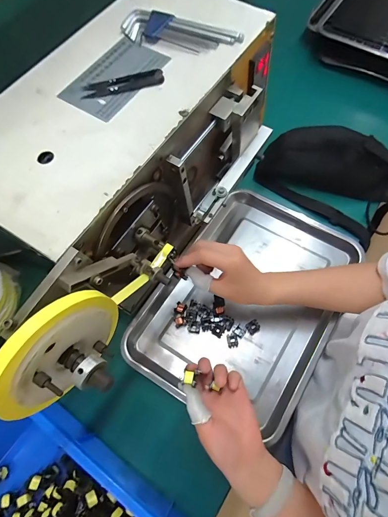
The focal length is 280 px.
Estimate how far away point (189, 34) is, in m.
0.36
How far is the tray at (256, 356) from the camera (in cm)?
50.5
